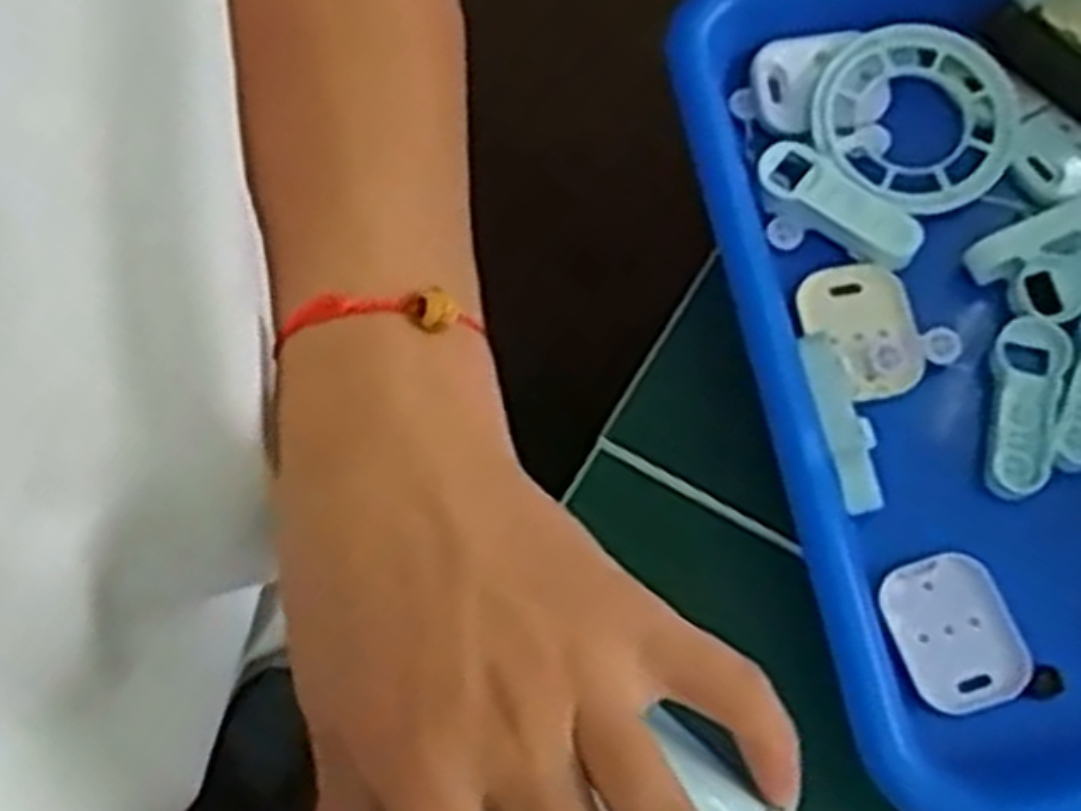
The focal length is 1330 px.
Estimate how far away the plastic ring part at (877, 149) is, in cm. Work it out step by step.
Edges: (809, 119), (1019, 119)
Actual size ≈ 6.1 cm
Size in pixels = 1019 - 809 = 210 px
Depth = focal length * actual size / size in pixels = 1330 * 6.1 / 210 = 38.6 cm
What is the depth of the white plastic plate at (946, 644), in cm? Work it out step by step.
Edges: (919, 559), (991, 708)
Actual size ≈ 4.3 cm
Size in pixels = sqrt((991 - 919)^2 + (708 - 559)^2) = 165 px
Depth = focal length * actual size / size in pixels = 1330 * 4.3 / 165 = 34.7 cm
